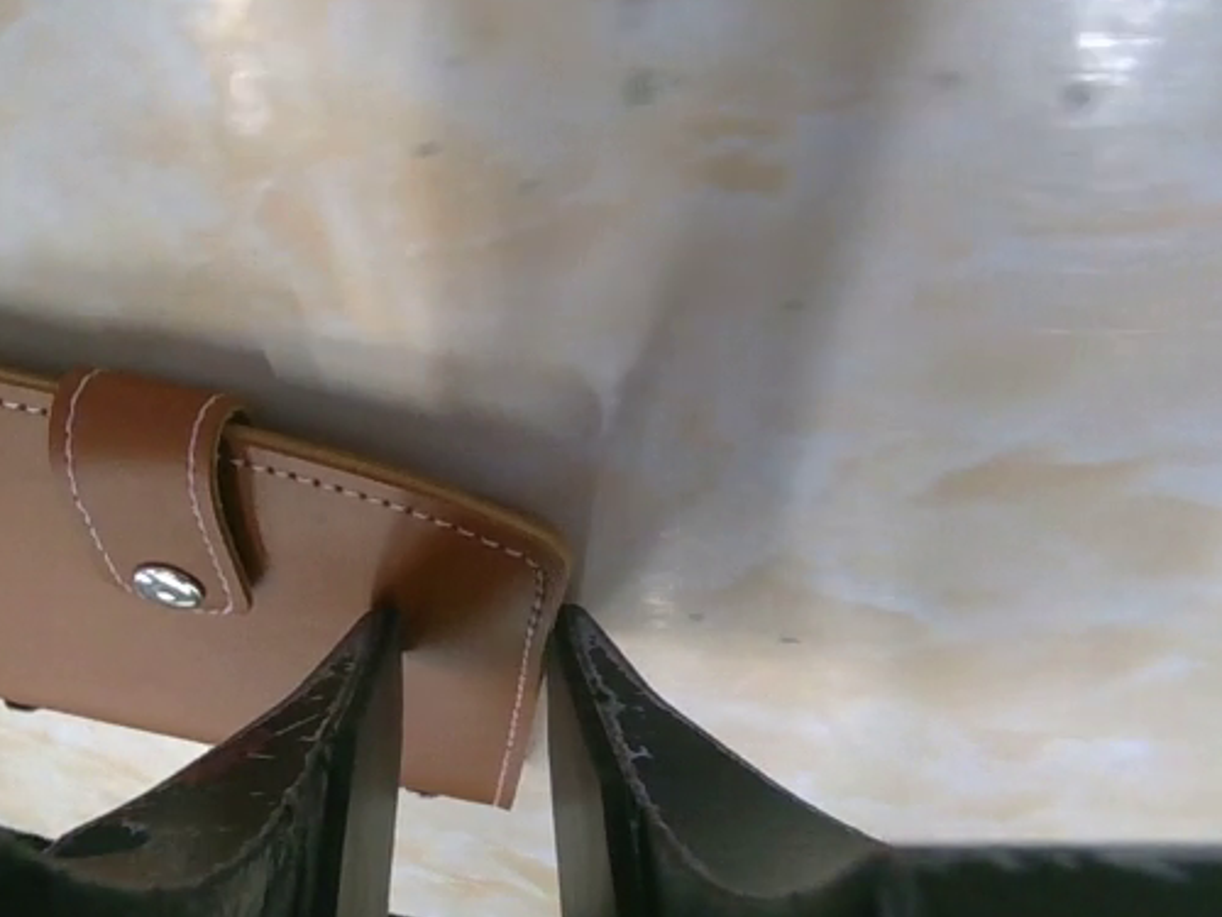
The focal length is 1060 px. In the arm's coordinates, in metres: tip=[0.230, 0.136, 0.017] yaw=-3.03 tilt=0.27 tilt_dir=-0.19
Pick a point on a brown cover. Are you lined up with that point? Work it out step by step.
Brown cover: pixel (25, 482)
Going straight down, the gripper lands at: (476, 625)
Error right in the picture ≈ -0.060 m
Error up in the picture ≈ 0.020 m
Picture right, in the arm's axes = (cos(yaw), sin(yaw)) = (cos(-3.03), sin(-3.03)) = (-0.994, -0.111)
Picture up, in the arm's axes = (-sin(yaw), cos(yaw)) = (0.111, -0.994)
Move = error right · picture right + error up · picture up = -0.060 · (-0.994, -0.111) + 0.020 · (0.111, -0.994) = (0.062, -0.013) m
New position = tip + move = (0.230, 0.136) + (0.062, -0.013) = (0.292, 0.123) m
Distance to move = √(0.062² + (-0.013)²) = 0.063 m
Lined up (within 0.02 m)? 0.063 ≥ 0.02, so no
